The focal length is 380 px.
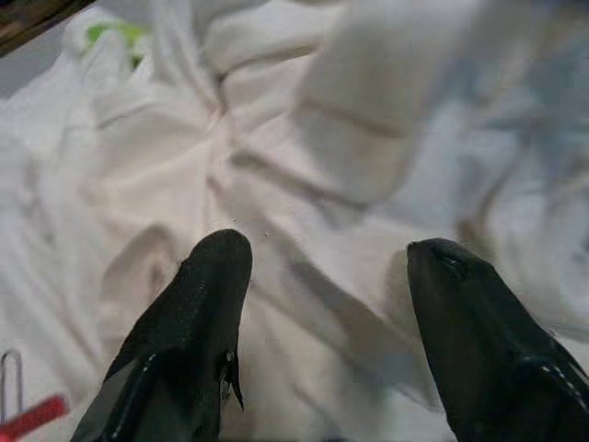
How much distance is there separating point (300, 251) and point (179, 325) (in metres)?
0.058

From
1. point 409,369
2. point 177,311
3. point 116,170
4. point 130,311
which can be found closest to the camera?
point 177,311

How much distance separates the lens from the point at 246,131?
0.140 metres

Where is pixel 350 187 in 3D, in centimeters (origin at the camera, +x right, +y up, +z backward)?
(1.6, 1.0, -10.9)

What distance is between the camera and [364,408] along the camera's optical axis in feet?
0.352

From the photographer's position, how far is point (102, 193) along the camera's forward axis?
0.504ft

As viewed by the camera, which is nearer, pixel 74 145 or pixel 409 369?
pixel 409 369

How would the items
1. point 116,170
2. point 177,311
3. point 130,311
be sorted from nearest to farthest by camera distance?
point 177,311, point 130,311, point 116,170

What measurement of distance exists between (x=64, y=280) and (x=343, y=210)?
105 mm

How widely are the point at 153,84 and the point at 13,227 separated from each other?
106 millimetres

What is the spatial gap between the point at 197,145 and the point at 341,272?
92 millimetres

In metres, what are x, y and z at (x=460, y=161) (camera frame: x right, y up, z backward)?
(0.046, 0.017, -0.105)

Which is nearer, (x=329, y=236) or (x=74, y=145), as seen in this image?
(x=329, y=236)

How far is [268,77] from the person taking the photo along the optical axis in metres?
0.147

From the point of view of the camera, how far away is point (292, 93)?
0.436 feet

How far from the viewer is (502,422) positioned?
6.3cm

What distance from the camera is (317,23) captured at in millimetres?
147

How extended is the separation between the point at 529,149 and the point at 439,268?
0.056 metres

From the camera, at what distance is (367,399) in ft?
0.352

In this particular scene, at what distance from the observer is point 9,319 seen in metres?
0.157

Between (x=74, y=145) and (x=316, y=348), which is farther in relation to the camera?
(x=74, y=145)

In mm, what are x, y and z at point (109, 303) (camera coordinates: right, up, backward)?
(-65, -29, -129)

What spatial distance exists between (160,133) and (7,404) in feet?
0.386
